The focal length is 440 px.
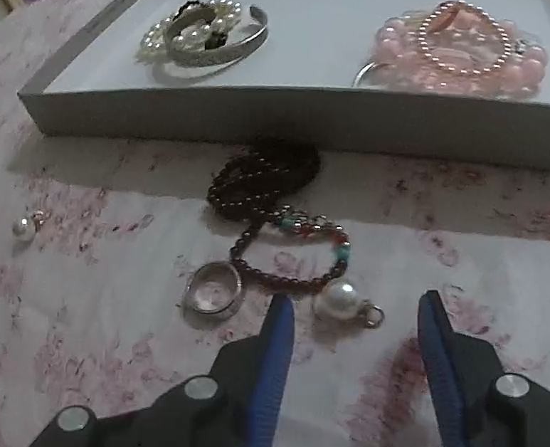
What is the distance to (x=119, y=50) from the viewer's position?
303mm

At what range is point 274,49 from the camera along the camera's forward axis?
24.4cm

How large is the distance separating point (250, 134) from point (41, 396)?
0.14m

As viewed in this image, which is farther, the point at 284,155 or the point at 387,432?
the point at 284,155

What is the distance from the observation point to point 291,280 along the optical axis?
149mm

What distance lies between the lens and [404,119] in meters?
0.15

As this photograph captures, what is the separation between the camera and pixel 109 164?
0.22m

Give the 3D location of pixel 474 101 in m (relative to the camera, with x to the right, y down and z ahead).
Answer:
(0.067, -0.042, 0.133)

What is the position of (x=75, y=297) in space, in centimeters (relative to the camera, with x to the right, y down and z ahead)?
(-8.6, 3.2, 17.2)

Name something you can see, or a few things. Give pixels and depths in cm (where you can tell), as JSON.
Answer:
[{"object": "grey tray", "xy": [331, 130], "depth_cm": 17.0}, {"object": "silver ring", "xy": [215, 294]}, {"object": "dark bead necklace", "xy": [263, 180]}]

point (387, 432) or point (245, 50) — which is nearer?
point (387, 432)

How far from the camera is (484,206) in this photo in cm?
14.8

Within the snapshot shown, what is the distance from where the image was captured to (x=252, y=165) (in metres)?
0.18

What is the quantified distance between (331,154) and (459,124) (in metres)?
0.06

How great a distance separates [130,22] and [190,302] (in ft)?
0.85

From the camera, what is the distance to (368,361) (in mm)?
127

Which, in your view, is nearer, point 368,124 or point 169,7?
point 368,124
